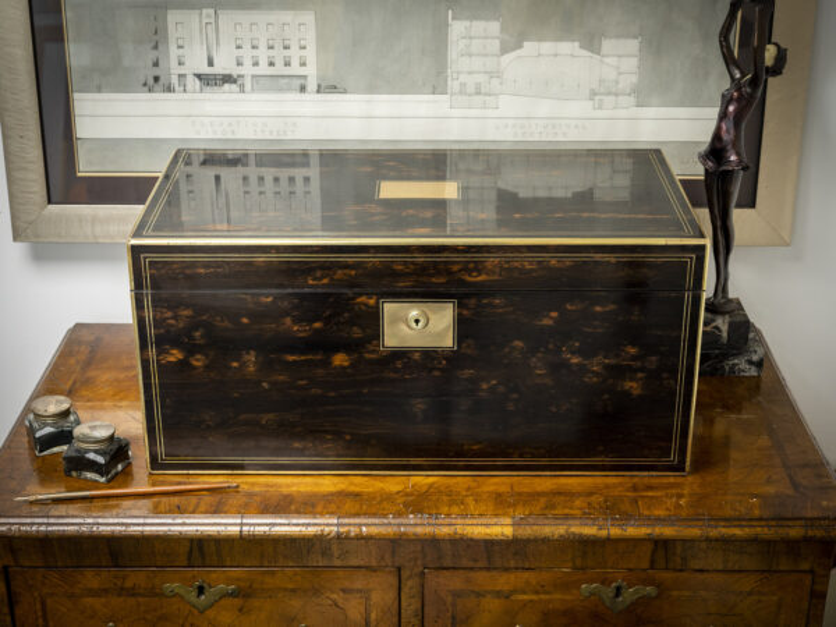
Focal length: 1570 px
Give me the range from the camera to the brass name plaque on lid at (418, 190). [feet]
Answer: around 4.4 ft
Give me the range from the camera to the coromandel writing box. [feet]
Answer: around 4.1 ft
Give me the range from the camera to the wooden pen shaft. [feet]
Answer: around 4.2 ft
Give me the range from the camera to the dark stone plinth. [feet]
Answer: around 4.7 ft
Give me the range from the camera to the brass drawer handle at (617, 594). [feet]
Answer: around 4.1 ft
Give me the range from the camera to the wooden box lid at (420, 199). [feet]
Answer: around 4.3 ft
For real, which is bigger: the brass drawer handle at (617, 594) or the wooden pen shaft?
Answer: the wooden pen shaft
